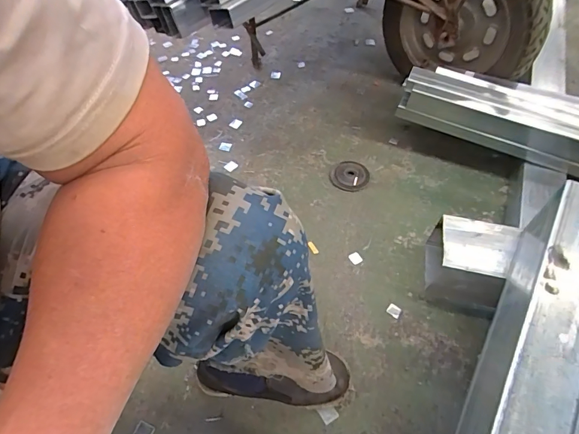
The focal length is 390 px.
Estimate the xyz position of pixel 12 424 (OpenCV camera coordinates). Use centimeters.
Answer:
(-13.2, 9.9, 17.8)

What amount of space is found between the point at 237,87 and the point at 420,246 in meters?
0.725

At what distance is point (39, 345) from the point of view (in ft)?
0.624

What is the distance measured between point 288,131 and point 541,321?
2.449 ft

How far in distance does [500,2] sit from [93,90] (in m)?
0.939

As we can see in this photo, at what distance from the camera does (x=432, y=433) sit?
1.999 feet

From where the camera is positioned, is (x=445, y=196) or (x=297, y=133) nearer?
(x=445, y=196)

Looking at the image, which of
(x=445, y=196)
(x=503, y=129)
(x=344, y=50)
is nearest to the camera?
(x=503, y=129)

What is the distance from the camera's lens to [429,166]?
939mm

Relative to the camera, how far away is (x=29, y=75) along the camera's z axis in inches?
6.45

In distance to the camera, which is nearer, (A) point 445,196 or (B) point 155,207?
(B) point 155,207

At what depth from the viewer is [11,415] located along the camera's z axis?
7.05 inches

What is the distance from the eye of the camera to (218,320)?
270mm

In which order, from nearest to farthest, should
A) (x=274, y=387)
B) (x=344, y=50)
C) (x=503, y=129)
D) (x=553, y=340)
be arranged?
(x=553, y=340)
(x=274, y=387)
(x=503, y=129)
(x=344, y=50)

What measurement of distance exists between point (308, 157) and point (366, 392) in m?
0.550

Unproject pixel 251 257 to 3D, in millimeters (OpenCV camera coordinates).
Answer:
(-27, 28, 265)

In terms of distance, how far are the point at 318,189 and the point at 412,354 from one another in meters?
0.407

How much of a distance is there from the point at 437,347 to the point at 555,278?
0.971ft

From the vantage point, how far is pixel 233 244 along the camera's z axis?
26.2 cm

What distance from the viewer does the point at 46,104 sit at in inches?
6.83

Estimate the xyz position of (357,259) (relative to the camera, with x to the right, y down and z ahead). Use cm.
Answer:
(13.6, 8.6, 79.3)

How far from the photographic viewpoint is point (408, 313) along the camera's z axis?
0.727 metres

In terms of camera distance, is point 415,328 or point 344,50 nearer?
point 415,328
